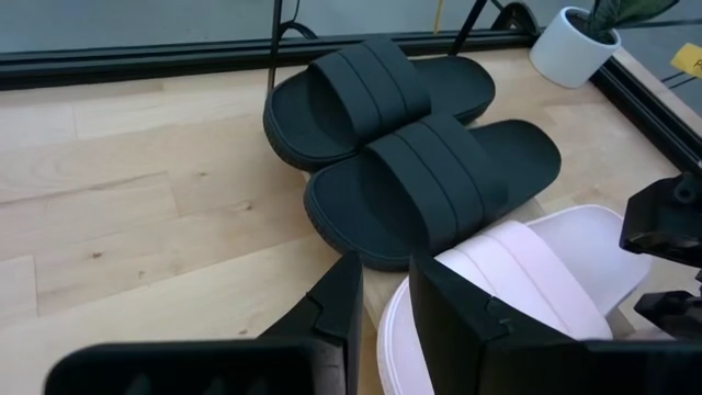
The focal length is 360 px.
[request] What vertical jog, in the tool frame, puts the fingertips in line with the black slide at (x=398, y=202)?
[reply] 2.9 centimetres down
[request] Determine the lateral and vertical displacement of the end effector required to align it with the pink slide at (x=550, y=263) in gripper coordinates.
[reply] 10.8 centimetres to the right, 5.3 centimetres down
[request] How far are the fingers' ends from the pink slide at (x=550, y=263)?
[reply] about 15.2 centimetres
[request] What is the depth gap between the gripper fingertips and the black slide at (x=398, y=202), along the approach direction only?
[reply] about 13.4 centimetres
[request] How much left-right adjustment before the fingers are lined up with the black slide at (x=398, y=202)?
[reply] 2.0 centimetres to the right
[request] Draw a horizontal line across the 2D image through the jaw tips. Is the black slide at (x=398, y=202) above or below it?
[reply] above
